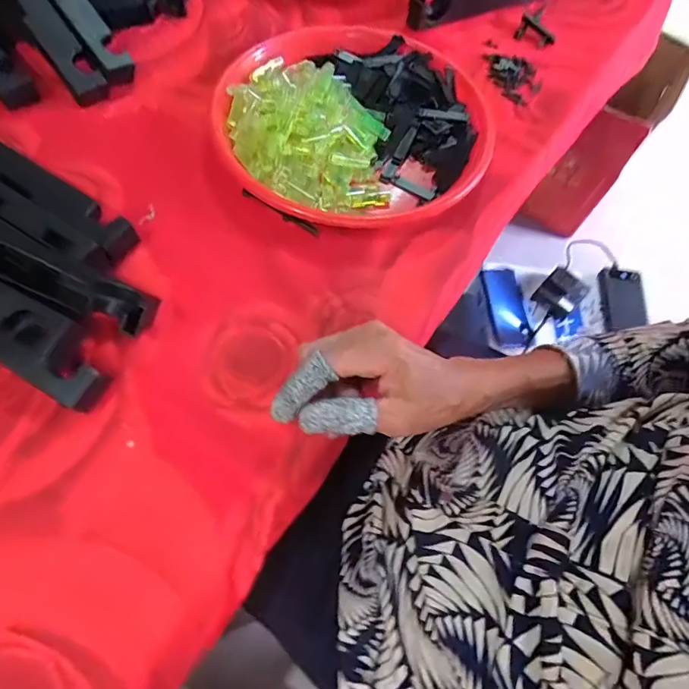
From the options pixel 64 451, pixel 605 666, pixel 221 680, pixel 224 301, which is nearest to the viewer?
pixel 605 666

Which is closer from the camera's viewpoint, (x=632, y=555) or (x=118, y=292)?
(x=632, y=555)

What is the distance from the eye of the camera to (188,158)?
40.9 cm

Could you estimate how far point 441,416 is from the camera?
30.1 cm

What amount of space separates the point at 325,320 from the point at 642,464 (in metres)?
0.22

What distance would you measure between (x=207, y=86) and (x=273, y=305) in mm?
249

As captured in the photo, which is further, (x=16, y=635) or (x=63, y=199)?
(x=63, y=199)

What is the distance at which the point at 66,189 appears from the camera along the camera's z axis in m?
0.37

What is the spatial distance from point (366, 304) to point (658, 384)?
23.0cm

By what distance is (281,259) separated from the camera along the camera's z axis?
380 millimetres

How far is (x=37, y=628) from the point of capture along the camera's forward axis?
273mm

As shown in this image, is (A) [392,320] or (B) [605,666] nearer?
(B) [605,666]

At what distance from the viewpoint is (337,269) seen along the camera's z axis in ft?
1.26

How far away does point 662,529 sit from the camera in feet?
0.74

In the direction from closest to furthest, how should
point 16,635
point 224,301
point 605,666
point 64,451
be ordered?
point 605,666
point 16,635
point 64,451
point 224,301

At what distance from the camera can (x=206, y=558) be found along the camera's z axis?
29.8 cm

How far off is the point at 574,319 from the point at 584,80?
1.485 feet

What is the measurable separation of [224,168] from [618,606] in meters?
0.40

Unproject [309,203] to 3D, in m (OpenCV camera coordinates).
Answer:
(-0.029, -0.116, 0.387)

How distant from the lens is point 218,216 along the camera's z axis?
386 millimetres

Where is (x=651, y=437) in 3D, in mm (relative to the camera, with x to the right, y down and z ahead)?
(184, 56, 282)

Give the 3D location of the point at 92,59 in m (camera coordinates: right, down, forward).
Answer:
(-0.232, -0.261, 0.432)

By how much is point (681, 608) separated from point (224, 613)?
0.25 meters
